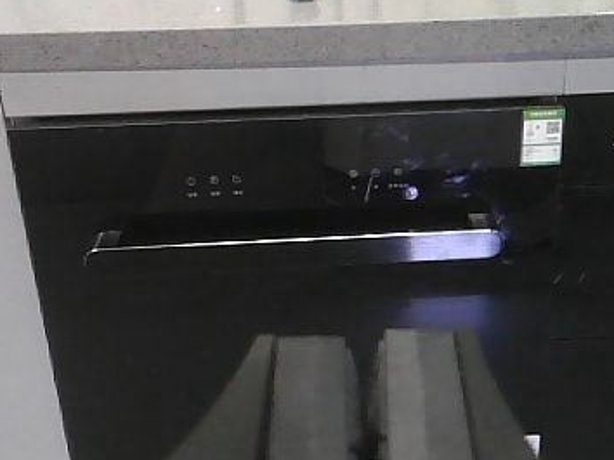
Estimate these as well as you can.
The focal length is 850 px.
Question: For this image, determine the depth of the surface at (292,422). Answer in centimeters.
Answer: 9.5 centimeters

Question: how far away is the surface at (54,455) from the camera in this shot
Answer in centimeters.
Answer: 109.5 centimeters

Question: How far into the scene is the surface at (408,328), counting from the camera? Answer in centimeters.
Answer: 101.6 centimeters

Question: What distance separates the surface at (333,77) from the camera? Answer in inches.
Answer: 35.2 inches

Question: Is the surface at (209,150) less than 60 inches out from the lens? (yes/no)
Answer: yes

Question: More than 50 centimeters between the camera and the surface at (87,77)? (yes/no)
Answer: yes

